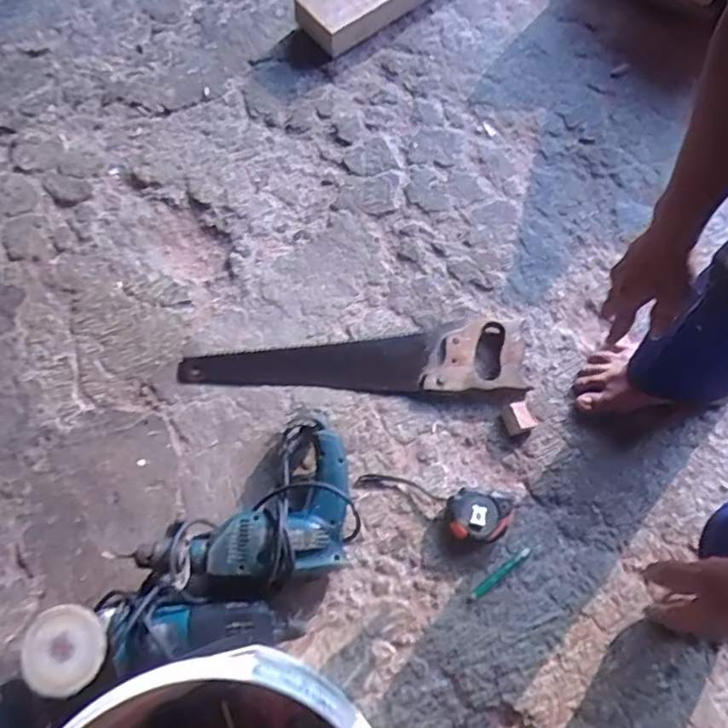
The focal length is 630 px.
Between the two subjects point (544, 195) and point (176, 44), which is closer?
point (544, 195)

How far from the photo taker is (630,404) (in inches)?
36.58

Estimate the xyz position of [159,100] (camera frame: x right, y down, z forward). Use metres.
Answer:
(-0.374, -0.483, 1.146)

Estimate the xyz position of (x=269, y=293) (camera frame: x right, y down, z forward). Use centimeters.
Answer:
(-14.9, -11.2, 99.4)

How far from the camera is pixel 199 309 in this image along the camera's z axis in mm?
973

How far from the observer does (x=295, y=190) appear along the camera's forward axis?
3.543 ft

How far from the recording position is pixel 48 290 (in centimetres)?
97.7

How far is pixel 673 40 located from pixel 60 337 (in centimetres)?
118.7

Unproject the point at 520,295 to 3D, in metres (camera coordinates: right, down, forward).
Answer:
(0.252, -0.110, 1.008)

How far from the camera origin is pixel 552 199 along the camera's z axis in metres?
1.082

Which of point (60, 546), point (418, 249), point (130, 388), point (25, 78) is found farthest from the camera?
point (25, 78)

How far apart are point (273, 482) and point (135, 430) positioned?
0.210 meters

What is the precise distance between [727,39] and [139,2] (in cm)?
114.3

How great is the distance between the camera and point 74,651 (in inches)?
27.15

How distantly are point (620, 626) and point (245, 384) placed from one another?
61.0 cm

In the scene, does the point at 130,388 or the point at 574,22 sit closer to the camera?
the point at 130,388

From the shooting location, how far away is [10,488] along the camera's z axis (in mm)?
858

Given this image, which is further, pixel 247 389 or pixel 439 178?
pixel 439 178

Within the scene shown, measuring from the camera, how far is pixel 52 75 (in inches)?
44.32

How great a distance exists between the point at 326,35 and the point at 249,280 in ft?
1.656

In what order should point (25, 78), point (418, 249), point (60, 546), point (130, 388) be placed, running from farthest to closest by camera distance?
point (25, 78)
point (418, 249)
point (130, 388)
point (60, 546)

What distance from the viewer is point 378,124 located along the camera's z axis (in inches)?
44.52

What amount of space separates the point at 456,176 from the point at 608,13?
481 mm
